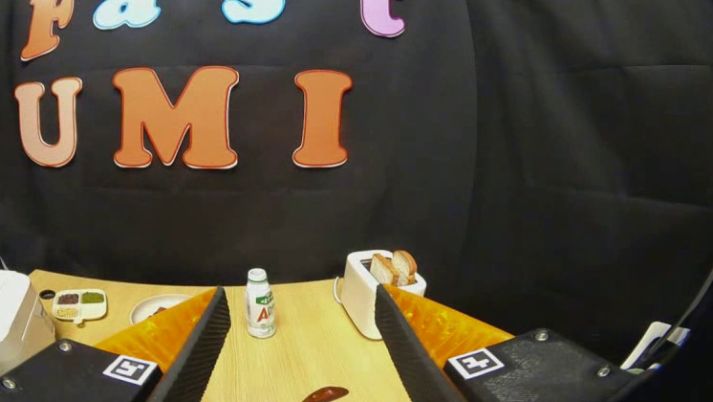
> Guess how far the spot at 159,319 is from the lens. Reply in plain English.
From the viewpoint of this photo, the spot at 159,319 is 10.3 cm away.
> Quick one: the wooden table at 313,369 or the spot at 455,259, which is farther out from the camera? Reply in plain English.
Of the spot at 455,259 and the wooden table at 313,369, the more distant from the viewpoint is the spot at 455,259.
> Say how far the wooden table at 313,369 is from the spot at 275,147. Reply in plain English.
Measured in 3D, the distance from the wooden table at 313,369 to the spot at 275,147 is 64.2 cm.
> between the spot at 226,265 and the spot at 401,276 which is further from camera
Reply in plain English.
Of the spot at 226,265 and the spot at 401,276, the more remote from the camera is the spot at 226,265.
